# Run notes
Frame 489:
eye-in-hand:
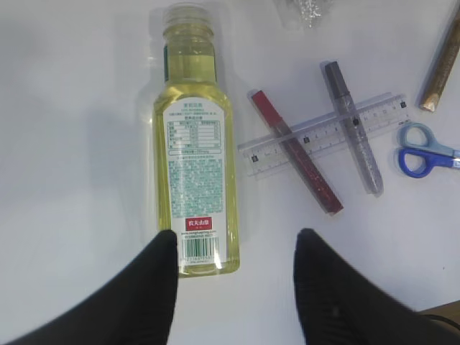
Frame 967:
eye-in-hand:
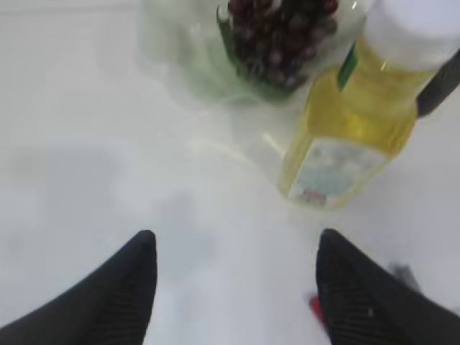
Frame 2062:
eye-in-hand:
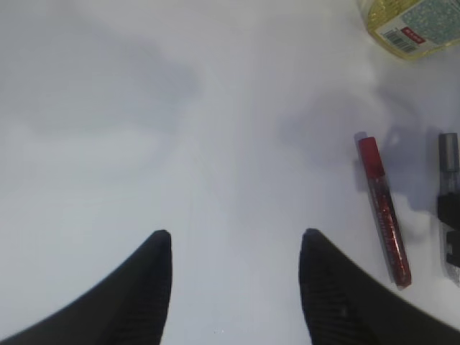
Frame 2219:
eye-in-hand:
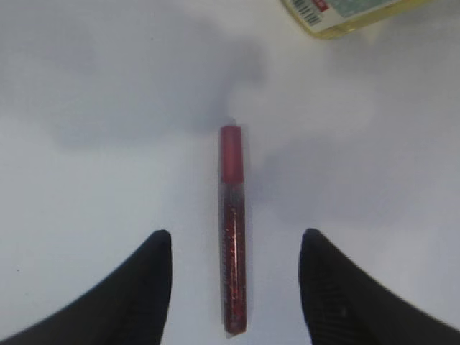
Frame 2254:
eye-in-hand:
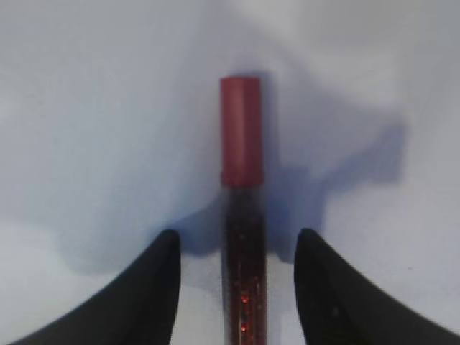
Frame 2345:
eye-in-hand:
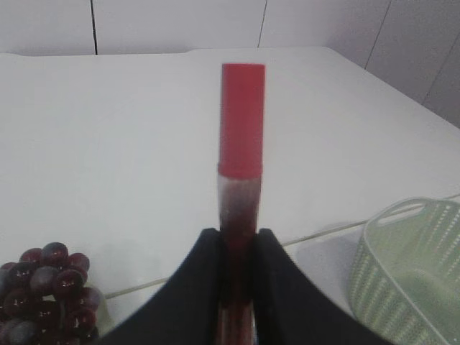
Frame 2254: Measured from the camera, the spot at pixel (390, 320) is 6.9 cm away.
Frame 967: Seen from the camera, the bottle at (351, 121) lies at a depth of 19.6 cm.
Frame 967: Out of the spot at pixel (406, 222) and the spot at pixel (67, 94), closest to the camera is the spot at pixel (406, 222).
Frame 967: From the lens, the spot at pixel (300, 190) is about 28.6 cm away.
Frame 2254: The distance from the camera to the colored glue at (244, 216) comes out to 10.4 cm.
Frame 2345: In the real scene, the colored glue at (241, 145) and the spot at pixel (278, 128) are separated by 51.7 cm, point to point.
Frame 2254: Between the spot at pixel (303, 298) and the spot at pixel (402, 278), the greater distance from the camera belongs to the spot at pixel (402, 278).
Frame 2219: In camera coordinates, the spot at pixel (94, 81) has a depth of 19.0 cm.
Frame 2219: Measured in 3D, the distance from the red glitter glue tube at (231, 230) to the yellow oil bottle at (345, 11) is 13.0 cm.
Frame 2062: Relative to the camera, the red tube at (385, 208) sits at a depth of 28.6 cm.
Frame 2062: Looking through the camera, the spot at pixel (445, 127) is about 30.6 cm away.
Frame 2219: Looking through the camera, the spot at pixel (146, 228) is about 20.4 cm away.
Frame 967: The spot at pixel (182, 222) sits 30.6 cm from the camera.
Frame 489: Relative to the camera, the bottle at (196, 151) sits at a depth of 25.1 cm.
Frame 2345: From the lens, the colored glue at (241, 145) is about 9.6 cm away.
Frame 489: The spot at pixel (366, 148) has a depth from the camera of 32.8 cm.
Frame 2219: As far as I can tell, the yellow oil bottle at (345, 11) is 17.8 cm from the camera.
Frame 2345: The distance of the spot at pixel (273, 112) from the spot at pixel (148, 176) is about 28.6 cm.
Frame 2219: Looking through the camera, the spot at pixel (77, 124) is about 19.1 cm away.
